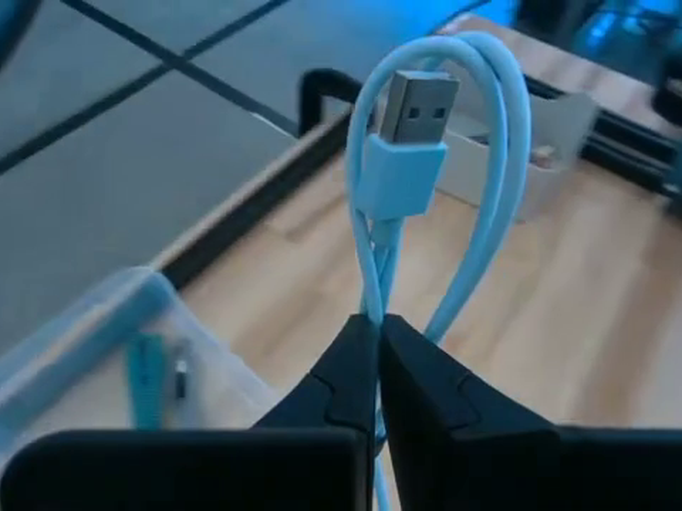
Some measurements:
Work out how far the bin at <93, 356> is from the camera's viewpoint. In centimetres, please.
Around 35.0 centimetres.
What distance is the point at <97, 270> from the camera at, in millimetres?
Around 1333 millimetres.
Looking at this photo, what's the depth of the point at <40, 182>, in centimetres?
Around 151.1 centimetres.
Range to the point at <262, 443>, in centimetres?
Around 3.5 centimetres.
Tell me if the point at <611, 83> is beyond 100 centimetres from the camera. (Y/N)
N.
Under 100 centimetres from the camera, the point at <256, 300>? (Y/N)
Y.
